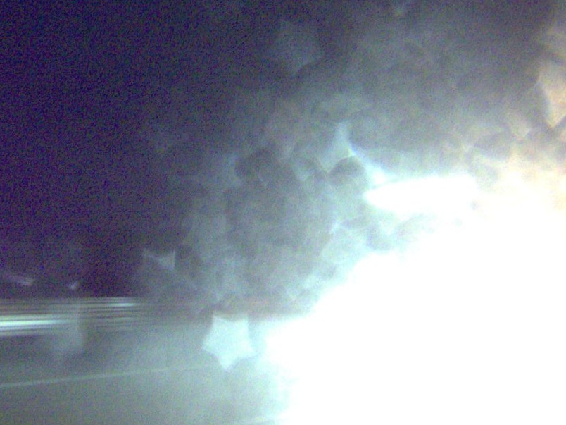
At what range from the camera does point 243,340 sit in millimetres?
18089

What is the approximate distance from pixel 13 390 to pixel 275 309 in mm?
11126

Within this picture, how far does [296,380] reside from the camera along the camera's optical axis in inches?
413

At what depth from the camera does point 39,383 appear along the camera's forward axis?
30.6ft

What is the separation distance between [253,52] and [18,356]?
514 inches

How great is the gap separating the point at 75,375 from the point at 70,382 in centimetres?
66

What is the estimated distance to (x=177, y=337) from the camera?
55.9 ft

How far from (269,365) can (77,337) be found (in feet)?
22.8

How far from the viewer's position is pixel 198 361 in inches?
487

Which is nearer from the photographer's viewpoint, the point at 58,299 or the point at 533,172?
the point at 58,299

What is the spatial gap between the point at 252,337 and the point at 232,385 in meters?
8.39

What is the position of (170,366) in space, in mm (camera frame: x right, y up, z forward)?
(-1925, -2536, 11716)

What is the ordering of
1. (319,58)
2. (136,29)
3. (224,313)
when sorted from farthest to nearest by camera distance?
(224,313) > (319,58) > (136,29)

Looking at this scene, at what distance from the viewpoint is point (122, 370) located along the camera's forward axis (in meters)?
11.1

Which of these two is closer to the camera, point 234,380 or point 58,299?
point 234,380

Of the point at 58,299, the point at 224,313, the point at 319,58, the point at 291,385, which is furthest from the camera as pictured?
the point at 224,313

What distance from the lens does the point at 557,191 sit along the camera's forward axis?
17.1 m

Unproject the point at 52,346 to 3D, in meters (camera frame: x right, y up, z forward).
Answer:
(-5.12, -2.86, 14.86)

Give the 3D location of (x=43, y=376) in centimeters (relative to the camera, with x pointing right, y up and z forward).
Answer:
(-360, -237, 1002)

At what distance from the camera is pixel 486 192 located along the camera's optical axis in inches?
582

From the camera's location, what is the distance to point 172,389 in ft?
30.7

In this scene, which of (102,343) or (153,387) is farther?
(102,343)

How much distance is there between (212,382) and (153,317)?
6.14m
